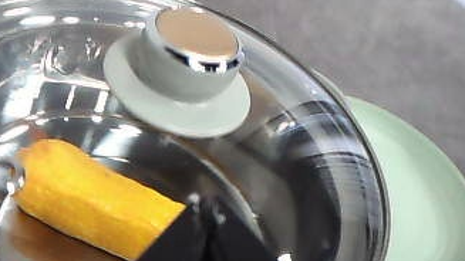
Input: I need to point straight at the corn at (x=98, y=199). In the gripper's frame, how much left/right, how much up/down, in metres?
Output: 0.052 m left, 0.087 m down
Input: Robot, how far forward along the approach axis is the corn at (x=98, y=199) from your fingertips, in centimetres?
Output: 15.7 cm
